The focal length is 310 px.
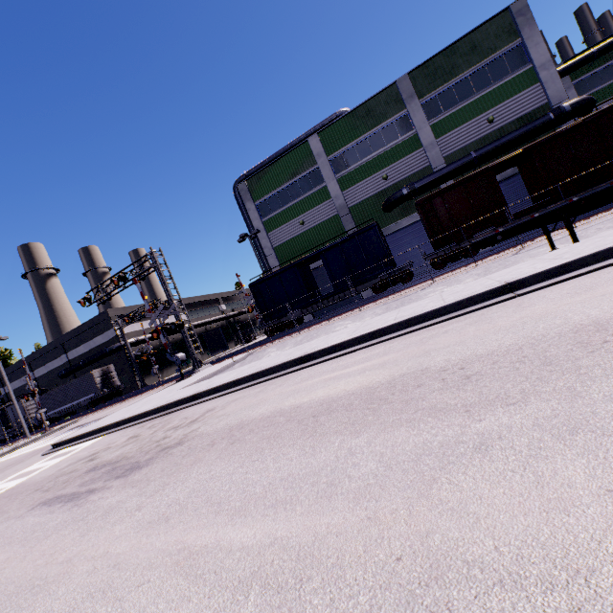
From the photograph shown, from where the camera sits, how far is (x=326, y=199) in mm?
27141

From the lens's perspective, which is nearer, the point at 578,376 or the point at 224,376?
the point at 578,376

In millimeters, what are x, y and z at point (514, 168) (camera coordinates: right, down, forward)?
(14996, -9963, 22062)

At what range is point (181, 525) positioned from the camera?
275 cm

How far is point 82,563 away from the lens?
2791 mm

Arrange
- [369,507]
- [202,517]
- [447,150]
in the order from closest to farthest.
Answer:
[369,507]
[202,517]
[447,150]

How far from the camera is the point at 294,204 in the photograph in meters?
28.2

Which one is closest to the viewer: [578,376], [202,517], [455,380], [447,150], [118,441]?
[578,376]

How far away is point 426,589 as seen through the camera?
1.36m

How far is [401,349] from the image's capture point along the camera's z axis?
5738 mm

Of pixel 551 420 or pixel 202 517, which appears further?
pixel 202 517

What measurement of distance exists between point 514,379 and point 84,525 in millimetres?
5037

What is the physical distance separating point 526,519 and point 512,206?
26768mm

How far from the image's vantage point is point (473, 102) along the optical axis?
2241cm

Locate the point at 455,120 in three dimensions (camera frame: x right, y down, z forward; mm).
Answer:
(11146, -13942, 22938)

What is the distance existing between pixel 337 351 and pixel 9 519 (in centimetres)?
690

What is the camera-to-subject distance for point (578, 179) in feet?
55.5

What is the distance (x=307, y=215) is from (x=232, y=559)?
91.0 ft

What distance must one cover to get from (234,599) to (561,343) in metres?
3.65

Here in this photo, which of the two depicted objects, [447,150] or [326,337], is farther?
[447,150]

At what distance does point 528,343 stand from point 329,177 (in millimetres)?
25784

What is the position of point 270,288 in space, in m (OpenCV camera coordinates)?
(-2.87, -1.42, 24.50)

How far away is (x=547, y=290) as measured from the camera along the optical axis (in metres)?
5.59
